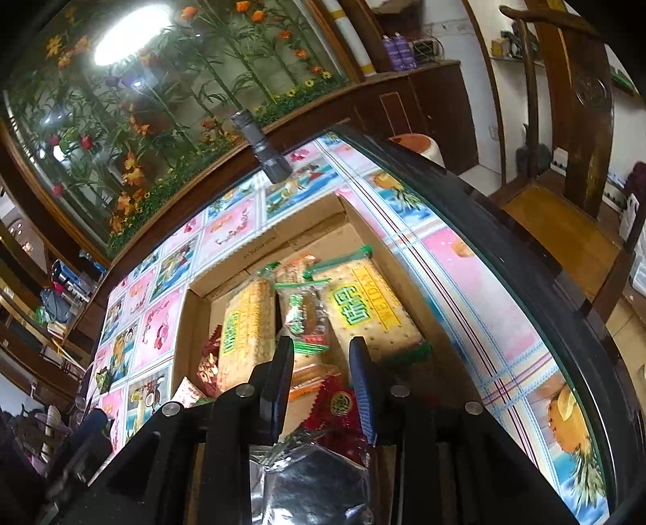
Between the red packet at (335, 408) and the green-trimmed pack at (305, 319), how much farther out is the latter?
~3.7 centimeters
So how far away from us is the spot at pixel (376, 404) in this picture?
~7.3 centimeters
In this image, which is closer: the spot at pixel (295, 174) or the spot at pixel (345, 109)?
The spot at pixel (295, 174)
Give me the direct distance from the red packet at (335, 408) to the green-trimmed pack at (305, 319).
~6.0 centimeters
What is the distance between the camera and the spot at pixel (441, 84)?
~89.3 centimeters
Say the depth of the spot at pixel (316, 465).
~10.4 centimeters
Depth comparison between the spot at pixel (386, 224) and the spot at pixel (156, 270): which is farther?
The spot at pixel (156, 270)
